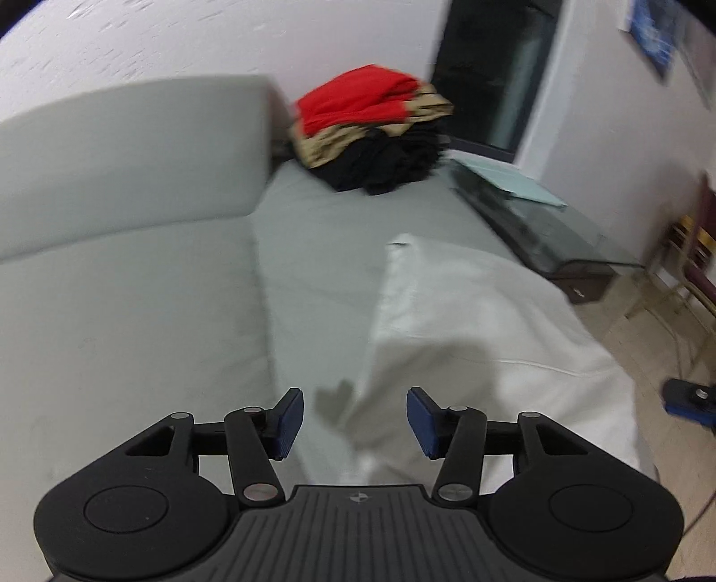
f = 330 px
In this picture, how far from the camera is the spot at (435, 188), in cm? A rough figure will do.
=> 45 centimeters.
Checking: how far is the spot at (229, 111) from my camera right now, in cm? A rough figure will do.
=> 42 centimeters.
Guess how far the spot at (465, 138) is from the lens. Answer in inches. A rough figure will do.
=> 33 inches.
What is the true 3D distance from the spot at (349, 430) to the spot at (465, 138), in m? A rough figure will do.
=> 0.90 meters.
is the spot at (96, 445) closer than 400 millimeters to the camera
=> Yep.
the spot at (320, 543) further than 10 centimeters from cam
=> Nope.
